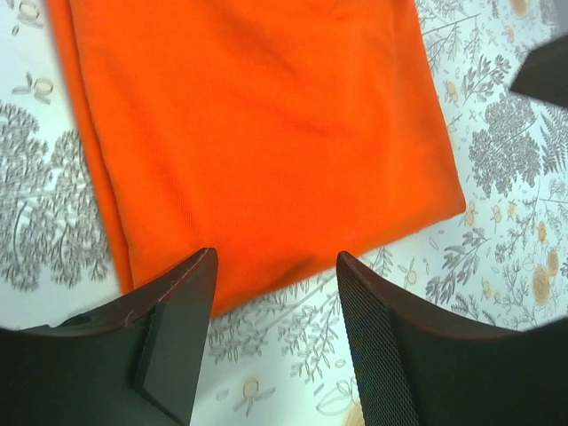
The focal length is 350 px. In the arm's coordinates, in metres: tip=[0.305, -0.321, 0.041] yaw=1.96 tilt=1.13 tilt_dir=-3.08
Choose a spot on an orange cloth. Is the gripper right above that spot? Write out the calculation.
Orange cloth: at (271, 133)
Where the gripper would land: (259, 258)
Offset right in the picture ≈ 0.003 m
Offset up in the picture ≈ 0.060 m
Picture right, in the arm's axes = (cos(yaw), sin(yaw)) = (cos(1.96), sin(1.96)) = (-0.379, 0.925)
Picture up, in the arm's axes = (-sin(yaw), cos(yaw)) = (-0.925, -0.379)
Move = offset right × picture right + offset up × picture up = 0.003 × (-0.379, 0.925) + 0.060 × (-0.925, -0.379) = (-0.057, -0.020) m
Goal = tip + move = (0.305, -0.321) + (-0.057, -0.020) = (0.248, -0.341) m
Distance to move = √((-0.057)² + (-0.020)²) = 0.060 m
Lined up (within 0.02 m)? 0.060 ≥ 0.02, so no
